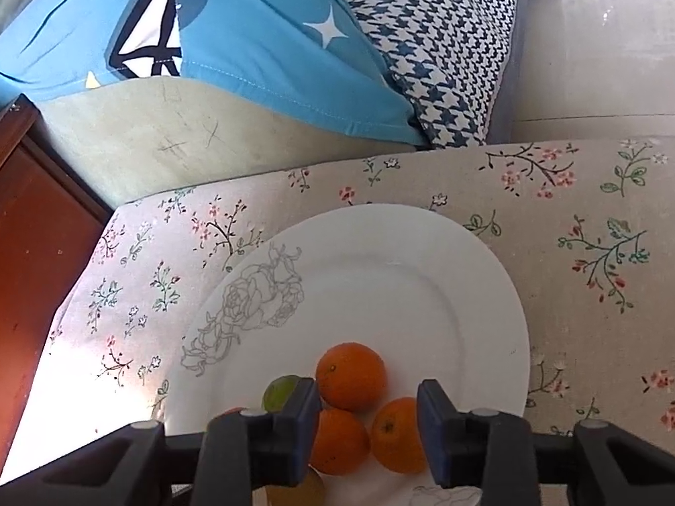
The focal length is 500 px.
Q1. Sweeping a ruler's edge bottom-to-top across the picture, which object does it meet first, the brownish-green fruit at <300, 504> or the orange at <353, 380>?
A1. the brownish-green fruit

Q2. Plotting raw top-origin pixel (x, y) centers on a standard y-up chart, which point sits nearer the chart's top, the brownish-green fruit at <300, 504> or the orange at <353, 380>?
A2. the brownish-green fruit

